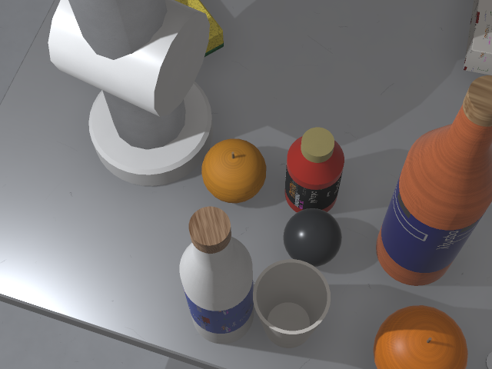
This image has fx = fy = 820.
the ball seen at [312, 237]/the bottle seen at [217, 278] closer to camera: the bottle
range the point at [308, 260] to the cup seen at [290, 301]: 5 centimeters
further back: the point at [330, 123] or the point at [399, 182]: the point at [330, 123]
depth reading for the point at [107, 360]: 168 centimeters
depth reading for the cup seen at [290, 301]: 79 centimeters
